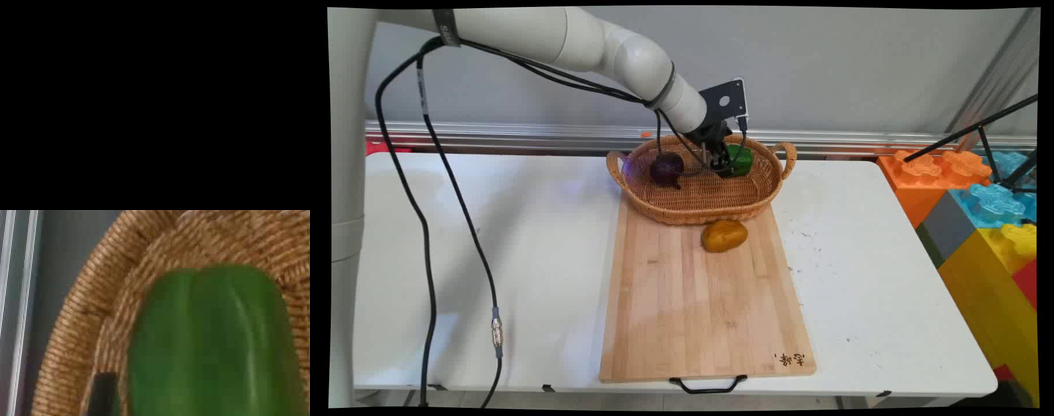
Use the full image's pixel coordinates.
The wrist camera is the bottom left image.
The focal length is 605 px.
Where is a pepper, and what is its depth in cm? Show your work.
Position in the image: (219, 364)
Edge pixels: (128, 391), (296, 357)
Size in pixels = √((296 − 128)² + (391 − 357)²) = 171 px
Real size ≈ 6.8 cm
Depth = focal length × real size ÷ size in pixels = 605 × 6.8 ÷ 171 = 24.1 cm
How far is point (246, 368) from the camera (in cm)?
22.2
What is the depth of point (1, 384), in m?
0.423
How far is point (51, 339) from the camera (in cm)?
25.8
